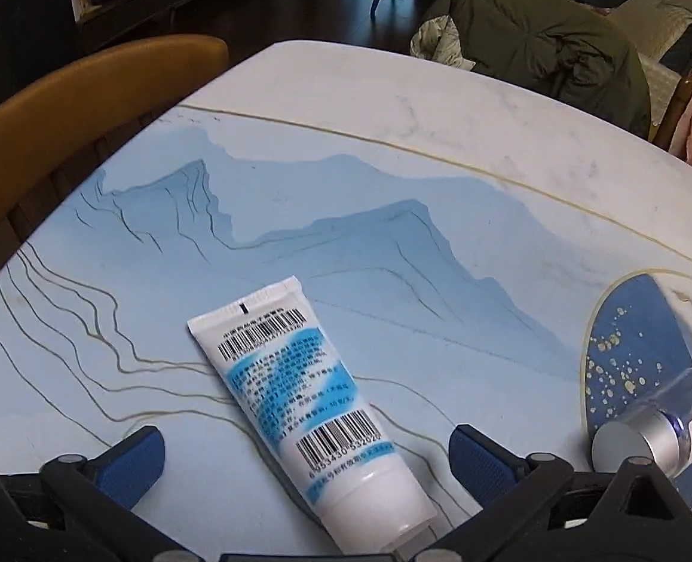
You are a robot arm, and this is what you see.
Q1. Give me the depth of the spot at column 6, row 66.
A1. 1.34 m.

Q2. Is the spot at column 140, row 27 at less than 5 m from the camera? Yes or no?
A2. Yes.

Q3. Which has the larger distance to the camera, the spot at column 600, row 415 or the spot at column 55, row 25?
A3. The spot at column 55, row 25.

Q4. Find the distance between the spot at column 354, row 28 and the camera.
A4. 2.58 m.

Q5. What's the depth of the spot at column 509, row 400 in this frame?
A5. 0.19 m.

